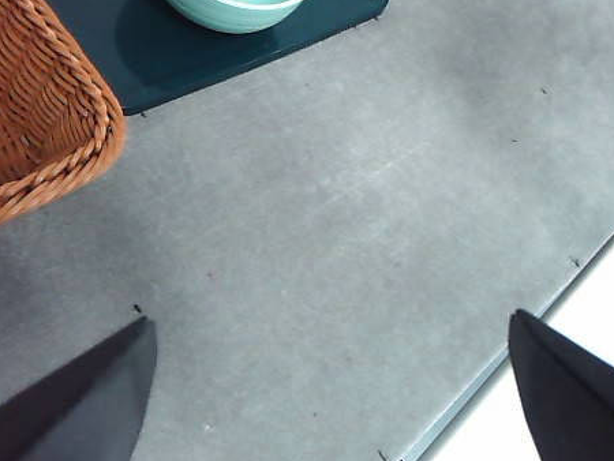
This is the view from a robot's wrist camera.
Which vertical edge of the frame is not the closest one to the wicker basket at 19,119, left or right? right
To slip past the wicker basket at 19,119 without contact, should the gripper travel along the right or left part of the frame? right
